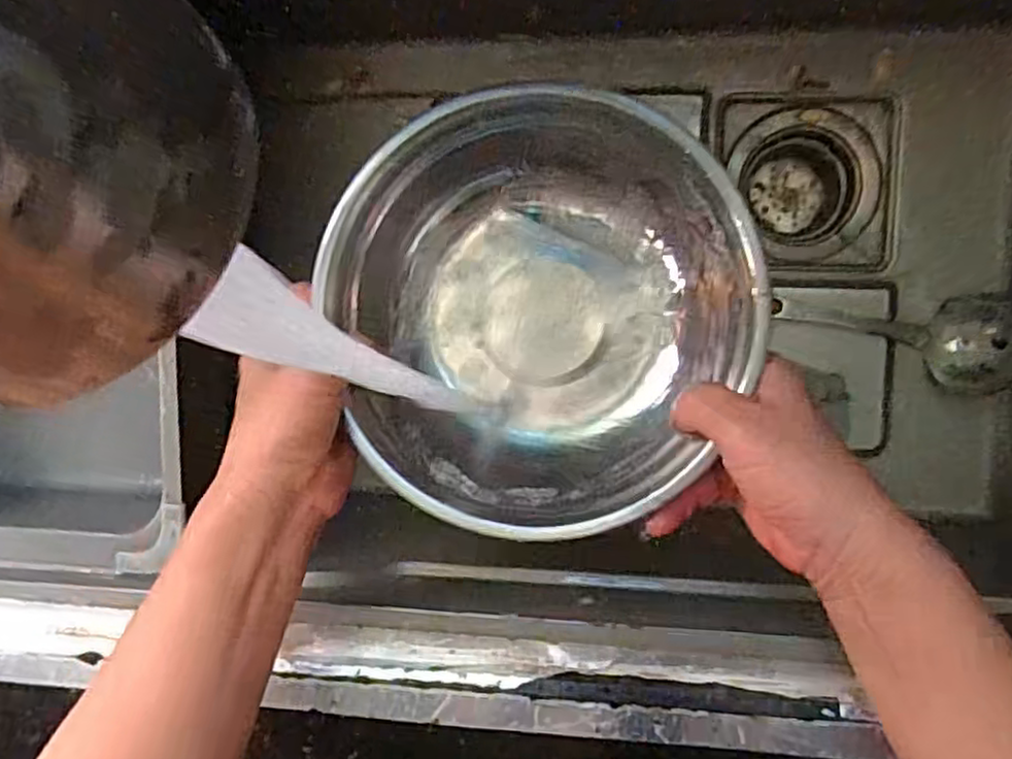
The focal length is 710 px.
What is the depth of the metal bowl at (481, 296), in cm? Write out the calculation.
Endpoints: (312, 299), (769, 299)
True span ~ 22.4 cm
Span in pixels = 769 - 312 = 457 px
Depth = focal length * true span / span in pixels = 710 * 22.4 / 457 = 34.8 cm
